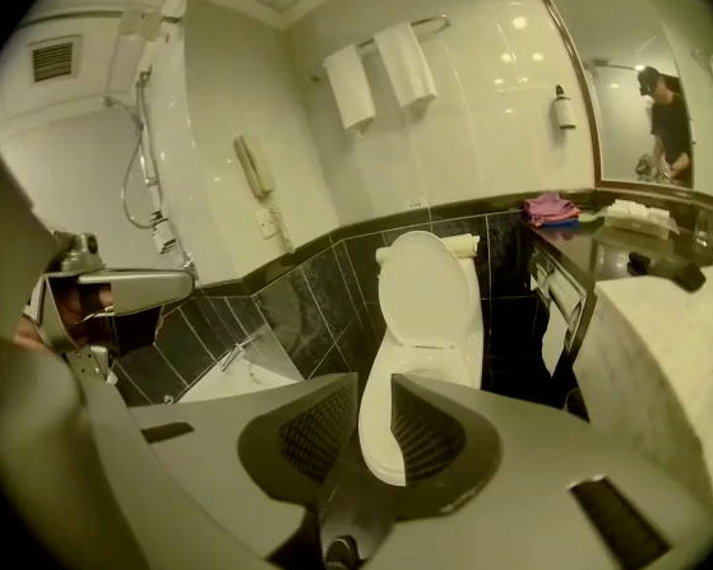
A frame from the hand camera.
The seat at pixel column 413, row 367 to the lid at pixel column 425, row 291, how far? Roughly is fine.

30 cm

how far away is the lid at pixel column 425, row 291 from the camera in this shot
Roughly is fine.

68 cm

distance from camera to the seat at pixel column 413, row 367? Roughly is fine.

68 cm

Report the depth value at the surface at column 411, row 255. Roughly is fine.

67 cm

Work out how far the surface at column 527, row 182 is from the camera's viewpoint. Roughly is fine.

50 cm

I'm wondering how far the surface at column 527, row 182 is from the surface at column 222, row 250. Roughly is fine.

108 cm

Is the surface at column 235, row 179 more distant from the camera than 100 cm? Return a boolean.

false

